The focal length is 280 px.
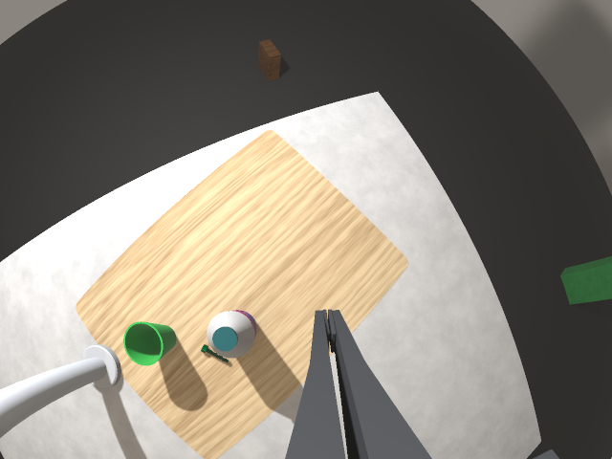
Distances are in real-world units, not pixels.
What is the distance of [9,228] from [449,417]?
8.454ft

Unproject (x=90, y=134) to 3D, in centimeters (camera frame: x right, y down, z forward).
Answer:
(-149.0, -65.7, 149.4)

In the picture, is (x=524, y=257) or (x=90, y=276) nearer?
(x=90, y=276)

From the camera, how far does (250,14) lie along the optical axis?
6.488 ft

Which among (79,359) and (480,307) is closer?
(79,359)

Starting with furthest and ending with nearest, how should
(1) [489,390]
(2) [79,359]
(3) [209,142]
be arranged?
(3) [209,142] → (1) [489,390] → (2) [79,359]

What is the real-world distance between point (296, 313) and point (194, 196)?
0.992 ft

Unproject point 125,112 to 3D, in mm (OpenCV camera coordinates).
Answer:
(-1241, -806, 1571)

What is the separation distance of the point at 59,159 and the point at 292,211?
1949mm

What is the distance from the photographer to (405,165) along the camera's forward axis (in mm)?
625

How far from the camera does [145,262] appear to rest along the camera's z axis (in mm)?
488

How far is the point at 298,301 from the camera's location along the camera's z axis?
0.51 m

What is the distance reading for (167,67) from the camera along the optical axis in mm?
1712

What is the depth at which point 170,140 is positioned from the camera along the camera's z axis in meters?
1.56

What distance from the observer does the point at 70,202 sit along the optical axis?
1.36m

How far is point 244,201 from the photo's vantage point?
21.57 inches

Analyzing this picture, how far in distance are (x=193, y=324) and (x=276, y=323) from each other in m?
0.15

